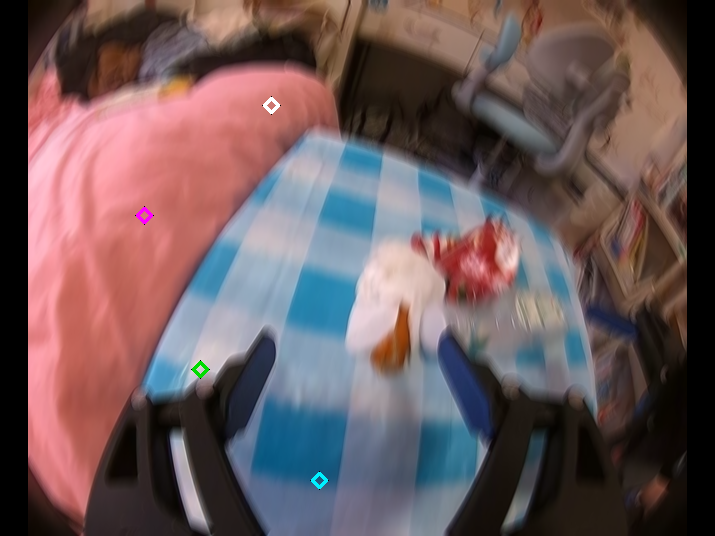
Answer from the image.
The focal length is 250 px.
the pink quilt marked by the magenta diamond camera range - 6 inches
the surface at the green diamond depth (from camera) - 5 inches
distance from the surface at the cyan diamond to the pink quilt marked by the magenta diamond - 9 inches
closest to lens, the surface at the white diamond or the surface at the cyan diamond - the surface at the cyan diamond
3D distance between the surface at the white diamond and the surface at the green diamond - 14 inches
